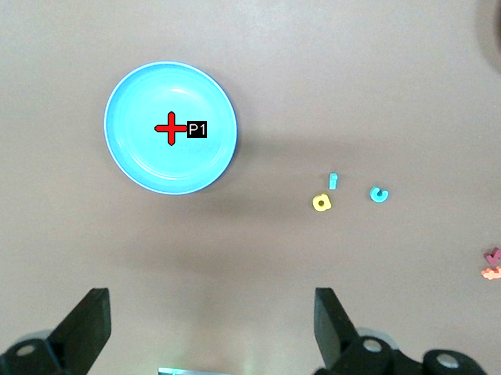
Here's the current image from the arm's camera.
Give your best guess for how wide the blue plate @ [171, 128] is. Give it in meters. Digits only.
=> 0.199
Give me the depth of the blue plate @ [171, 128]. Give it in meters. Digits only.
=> 0.531
